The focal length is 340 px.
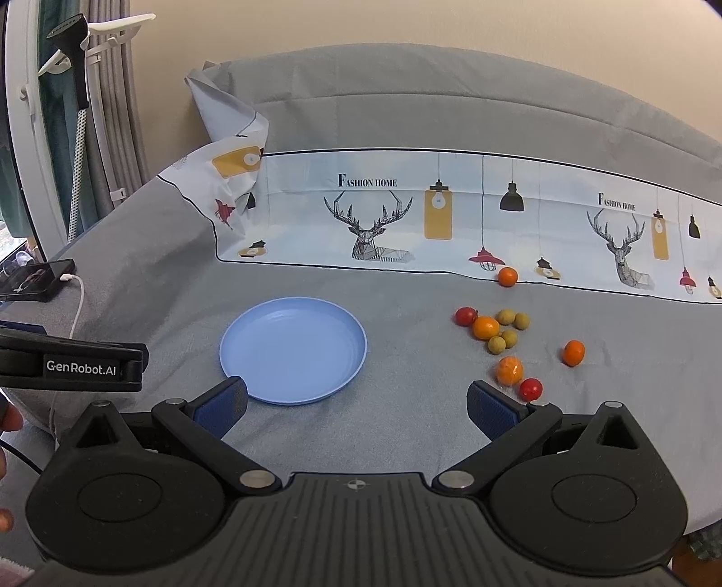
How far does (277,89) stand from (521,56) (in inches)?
23.85

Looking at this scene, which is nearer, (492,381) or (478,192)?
(492,381)

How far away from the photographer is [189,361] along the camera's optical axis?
42.5 centimetres

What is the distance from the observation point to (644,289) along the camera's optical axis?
22.41 inches

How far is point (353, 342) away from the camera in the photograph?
0.459 metres

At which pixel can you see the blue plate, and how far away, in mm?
(293, 351), 453 mm

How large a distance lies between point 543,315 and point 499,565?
0.563m

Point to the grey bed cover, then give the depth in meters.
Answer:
[407,425], 0.364 meters

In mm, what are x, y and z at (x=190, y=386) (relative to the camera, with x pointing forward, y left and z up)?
(391, 218, -110)

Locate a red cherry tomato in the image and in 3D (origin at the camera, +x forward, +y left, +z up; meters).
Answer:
(465,316), at (0.496, -0.163, -0.021)

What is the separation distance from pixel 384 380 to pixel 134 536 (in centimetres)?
39.5

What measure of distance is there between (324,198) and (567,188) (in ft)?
1.831

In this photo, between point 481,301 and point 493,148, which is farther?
point 493,148

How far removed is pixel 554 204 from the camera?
64.2 centimetres

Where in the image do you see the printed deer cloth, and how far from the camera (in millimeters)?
(451,216), 691 millimeters

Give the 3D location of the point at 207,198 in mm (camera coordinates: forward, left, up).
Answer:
(602, 300, 206)

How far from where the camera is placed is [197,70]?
634 mm

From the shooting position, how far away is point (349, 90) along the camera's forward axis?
24.40 inches

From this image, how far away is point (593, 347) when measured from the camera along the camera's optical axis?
1.468 feet

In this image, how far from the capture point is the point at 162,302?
18.53 inches

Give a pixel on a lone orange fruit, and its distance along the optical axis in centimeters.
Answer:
[574, 353], 41.4 centimeters

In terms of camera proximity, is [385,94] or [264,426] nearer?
[264,426]
